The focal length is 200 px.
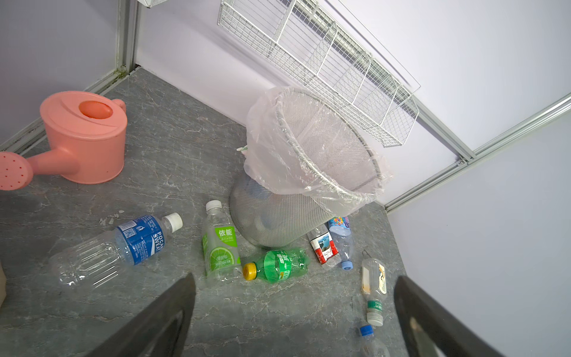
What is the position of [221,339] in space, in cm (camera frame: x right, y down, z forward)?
(-11.6, 26.8, 35.0)

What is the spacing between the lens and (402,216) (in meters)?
0.945

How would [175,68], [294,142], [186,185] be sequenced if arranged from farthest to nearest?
1. [175,68]
2. [186,185]
3. [294,142]

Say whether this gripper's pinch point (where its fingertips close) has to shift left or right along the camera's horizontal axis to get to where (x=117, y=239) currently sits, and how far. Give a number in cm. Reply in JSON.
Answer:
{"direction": "left", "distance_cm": 24.9}

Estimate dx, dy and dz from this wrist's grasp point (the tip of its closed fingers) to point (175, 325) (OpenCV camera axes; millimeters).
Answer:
(-47, 8, -11)

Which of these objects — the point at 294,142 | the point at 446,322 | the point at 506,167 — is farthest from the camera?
the point at 506,167

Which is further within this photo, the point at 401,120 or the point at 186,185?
the point at 401,120

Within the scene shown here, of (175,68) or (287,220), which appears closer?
(287,220)

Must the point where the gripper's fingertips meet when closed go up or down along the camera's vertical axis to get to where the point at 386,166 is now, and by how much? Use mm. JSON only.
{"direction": "up", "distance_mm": 69}

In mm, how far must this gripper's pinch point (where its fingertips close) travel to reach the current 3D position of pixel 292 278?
441

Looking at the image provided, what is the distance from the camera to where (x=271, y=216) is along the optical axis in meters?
0.403

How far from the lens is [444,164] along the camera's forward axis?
844 mm

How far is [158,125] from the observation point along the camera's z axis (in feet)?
1.686

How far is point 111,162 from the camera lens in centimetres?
35.6

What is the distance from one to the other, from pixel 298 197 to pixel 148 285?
0.286 meters

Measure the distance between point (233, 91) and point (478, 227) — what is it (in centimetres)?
95.4

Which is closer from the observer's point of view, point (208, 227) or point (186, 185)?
point (208, 227)

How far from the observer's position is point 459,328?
2.53 inches

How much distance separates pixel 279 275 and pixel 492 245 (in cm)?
73.5

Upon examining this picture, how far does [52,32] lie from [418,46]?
812 mm

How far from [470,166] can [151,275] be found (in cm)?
107.9

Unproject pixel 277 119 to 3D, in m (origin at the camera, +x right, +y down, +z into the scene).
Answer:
(-0.017, -0.082, 0.312)

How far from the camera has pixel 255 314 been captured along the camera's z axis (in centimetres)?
40.3

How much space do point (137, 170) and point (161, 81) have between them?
31.5 centimetres

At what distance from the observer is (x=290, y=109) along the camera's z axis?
0.446 metres

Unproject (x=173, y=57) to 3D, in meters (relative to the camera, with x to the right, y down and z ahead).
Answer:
(-0.337, -0.326, 0.588)

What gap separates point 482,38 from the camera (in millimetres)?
539
